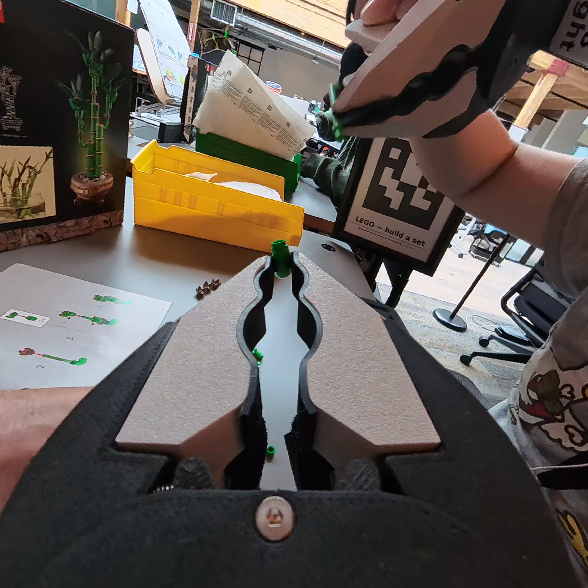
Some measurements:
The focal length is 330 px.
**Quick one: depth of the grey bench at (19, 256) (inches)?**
about 14.8 in

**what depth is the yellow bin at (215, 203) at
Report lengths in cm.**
about 53.8 cm

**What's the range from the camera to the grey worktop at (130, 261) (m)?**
about 0.445 m

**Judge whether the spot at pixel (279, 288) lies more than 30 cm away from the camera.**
yes

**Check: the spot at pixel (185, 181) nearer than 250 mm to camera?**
no

